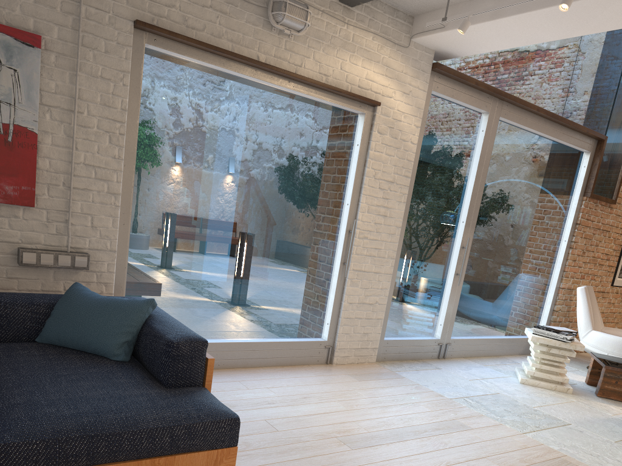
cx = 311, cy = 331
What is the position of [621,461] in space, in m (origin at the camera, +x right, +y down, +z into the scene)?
(2.17, 0.91, 3.70)

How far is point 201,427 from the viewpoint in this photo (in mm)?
2320

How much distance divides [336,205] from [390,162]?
2.05ft

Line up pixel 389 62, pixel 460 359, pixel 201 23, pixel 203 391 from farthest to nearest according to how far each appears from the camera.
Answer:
pixel 460 359 → pixel 389 62 → pixel 201 23 → pixel 203 391

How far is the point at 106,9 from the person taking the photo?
3.14m

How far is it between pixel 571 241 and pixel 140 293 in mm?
5417

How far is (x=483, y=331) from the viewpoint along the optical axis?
246 inches

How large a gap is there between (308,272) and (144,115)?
5.88 ft

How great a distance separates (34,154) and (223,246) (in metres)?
1.41

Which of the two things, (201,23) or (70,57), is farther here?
(201,23)

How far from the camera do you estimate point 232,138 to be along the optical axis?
3897mm

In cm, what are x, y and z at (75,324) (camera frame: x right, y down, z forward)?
(-127, -4, 285)

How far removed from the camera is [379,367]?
5.11 meters

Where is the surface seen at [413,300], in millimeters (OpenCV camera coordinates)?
(1051, -324, 5437)

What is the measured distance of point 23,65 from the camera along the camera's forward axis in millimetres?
2965

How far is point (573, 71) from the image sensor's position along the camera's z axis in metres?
6.69

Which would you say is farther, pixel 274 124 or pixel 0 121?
pixel 274 124

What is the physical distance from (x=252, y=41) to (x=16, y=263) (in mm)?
2168

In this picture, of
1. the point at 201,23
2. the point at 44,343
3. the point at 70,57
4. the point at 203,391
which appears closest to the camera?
the point at 203,391

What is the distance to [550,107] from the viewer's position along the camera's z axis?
663cm

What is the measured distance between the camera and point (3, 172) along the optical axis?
9.99ft

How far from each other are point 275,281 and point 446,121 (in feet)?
7.58

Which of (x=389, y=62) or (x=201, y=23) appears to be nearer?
(x=201, y=23)
